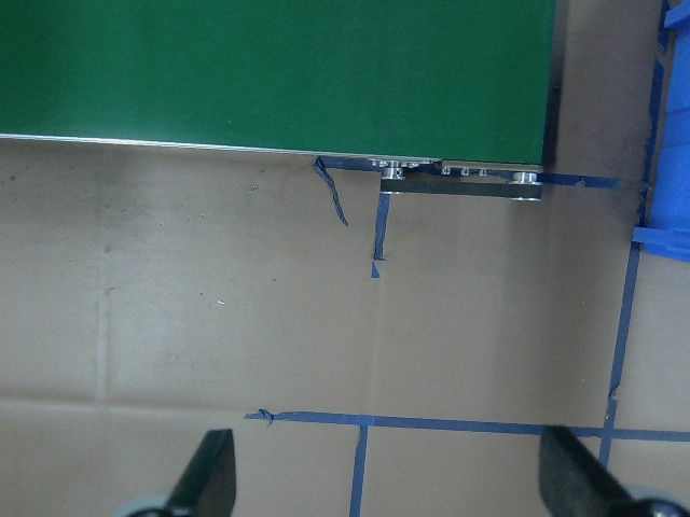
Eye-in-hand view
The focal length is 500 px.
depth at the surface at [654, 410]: 485mm
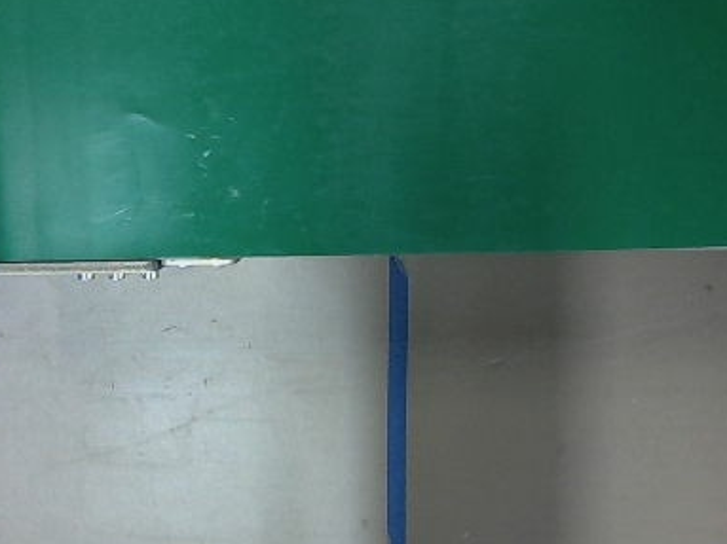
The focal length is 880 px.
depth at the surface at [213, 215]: 381mm
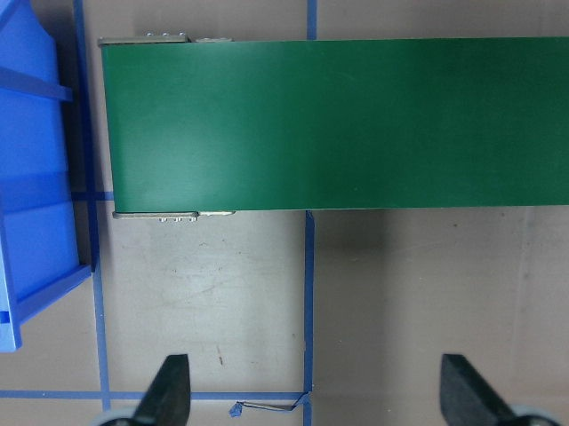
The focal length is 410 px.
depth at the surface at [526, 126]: 373mm
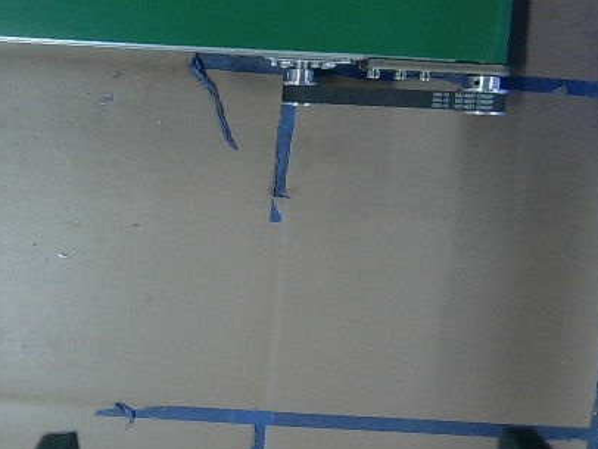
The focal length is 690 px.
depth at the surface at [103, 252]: 447mm
